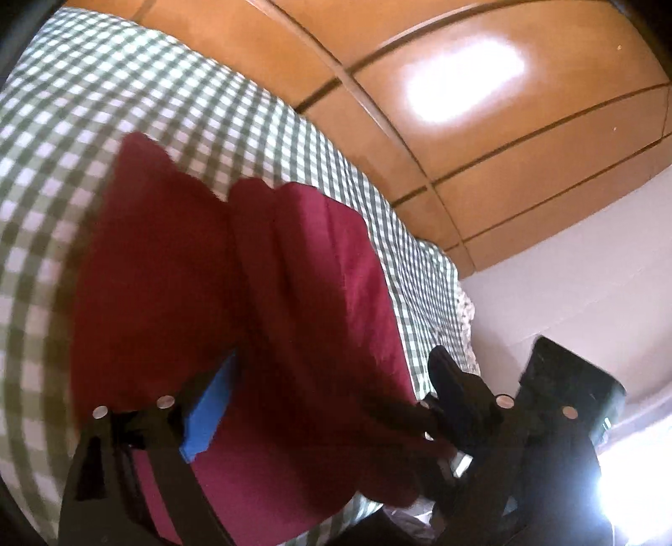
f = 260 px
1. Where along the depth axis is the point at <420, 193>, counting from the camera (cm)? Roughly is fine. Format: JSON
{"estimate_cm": 70}
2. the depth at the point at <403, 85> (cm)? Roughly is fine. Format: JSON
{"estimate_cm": 39}
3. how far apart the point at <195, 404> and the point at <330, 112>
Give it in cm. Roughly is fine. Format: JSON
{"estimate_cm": 53}
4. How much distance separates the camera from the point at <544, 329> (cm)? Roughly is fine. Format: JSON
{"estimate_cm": 102}
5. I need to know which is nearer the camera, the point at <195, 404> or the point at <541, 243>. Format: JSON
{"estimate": "point at <195, 404>"}
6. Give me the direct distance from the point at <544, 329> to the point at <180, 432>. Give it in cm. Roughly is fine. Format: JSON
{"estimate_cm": 151}
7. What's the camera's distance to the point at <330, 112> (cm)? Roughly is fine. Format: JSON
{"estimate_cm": 44}
